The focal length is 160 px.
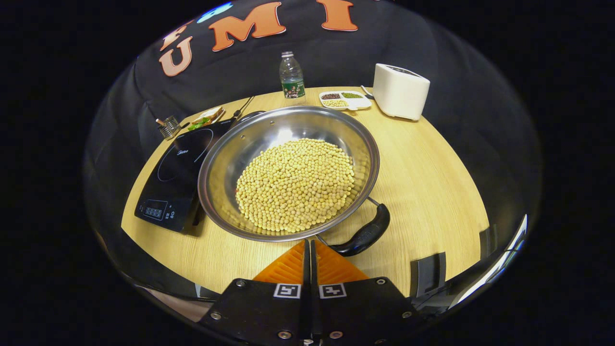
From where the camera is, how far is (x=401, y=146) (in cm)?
28.2

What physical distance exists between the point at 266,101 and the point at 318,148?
0.43 m

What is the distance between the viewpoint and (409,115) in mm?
324

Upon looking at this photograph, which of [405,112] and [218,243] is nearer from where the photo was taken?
[218,243]

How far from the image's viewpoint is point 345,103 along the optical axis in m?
0.40

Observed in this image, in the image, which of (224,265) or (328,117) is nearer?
(224,265)

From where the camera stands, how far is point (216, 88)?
21.30 inches

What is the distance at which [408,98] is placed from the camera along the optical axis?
0.28 metres

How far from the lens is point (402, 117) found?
14.09 inches

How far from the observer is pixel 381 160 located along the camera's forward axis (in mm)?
263

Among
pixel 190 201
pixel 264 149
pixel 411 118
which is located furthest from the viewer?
pixel 411 118

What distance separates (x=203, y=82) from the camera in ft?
1.57

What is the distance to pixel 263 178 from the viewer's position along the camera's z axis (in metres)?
0.24

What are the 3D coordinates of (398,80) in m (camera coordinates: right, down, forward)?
(0.220, -0.268, 0.255)

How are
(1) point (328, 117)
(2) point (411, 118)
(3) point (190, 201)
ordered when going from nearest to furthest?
(3) point (190, 201)
(1) point (328, 117)
(2) point (411, 118)

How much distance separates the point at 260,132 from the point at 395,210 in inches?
11.15

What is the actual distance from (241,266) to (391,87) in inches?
20.20

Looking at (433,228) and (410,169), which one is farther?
(410,169)

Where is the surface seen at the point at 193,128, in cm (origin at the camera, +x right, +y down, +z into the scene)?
(-40.3, -19.4, 40.2)

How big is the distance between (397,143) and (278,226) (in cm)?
29.7

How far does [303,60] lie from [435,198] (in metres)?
0.75

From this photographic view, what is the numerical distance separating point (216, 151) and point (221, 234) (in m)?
0.15

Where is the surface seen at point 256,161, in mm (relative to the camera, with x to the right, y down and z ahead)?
(-94, -33, 271)
